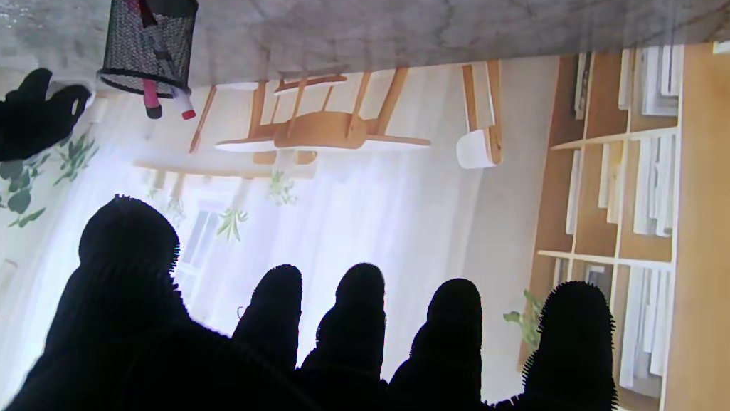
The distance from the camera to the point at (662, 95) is 15.6 in.
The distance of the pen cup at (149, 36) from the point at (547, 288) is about 18.3 in.
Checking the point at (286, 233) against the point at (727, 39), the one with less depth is the point at (727, 39).
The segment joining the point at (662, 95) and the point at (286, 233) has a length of 18.0 in.
